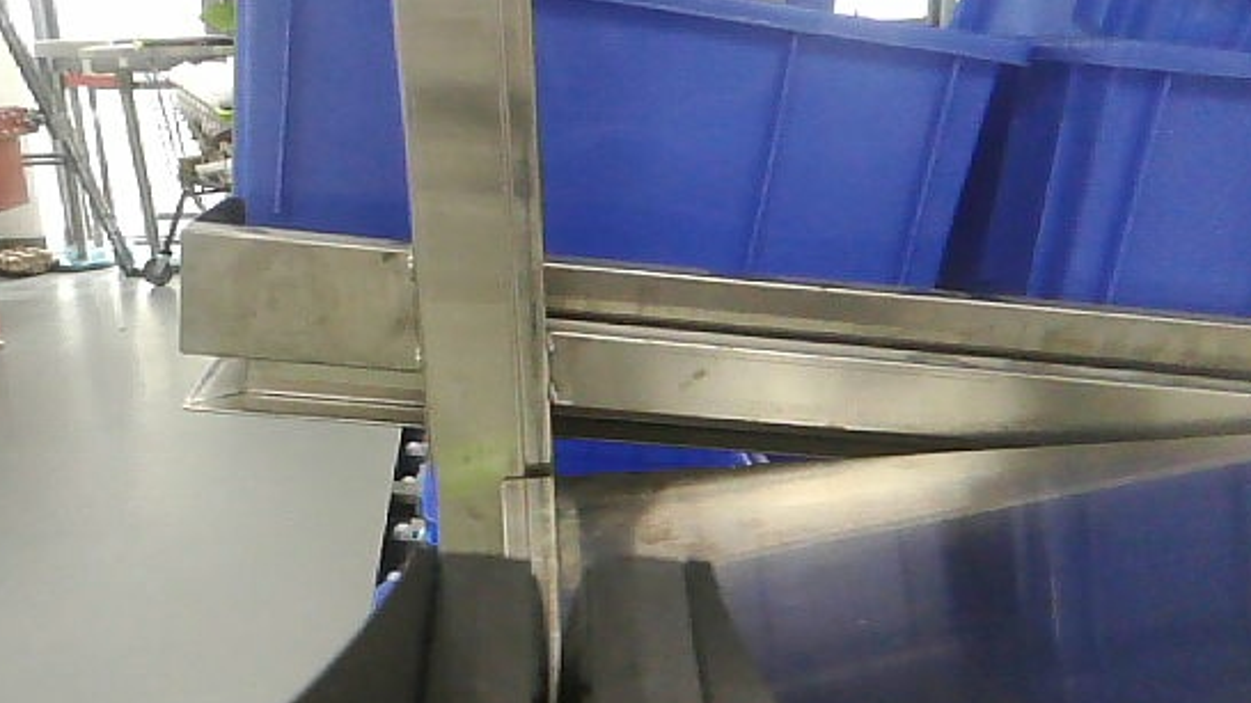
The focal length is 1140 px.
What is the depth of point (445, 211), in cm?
52.5
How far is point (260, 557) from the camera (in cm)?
174.5
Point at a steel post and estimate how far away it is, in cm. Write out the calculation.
Position in the image: (470, 230)
Edge pixels: (413, 246), (541, 239)
Apparent size = sqrt((541 - 413)**2 + (246 - 239)**2) = 128 px
True size ~ 6.0 cm
Distance from the camera = focal length * true size / apparent size = 1140 * 6.0 / 128 = 53.4 cm
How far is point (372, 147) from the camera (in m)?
0.64
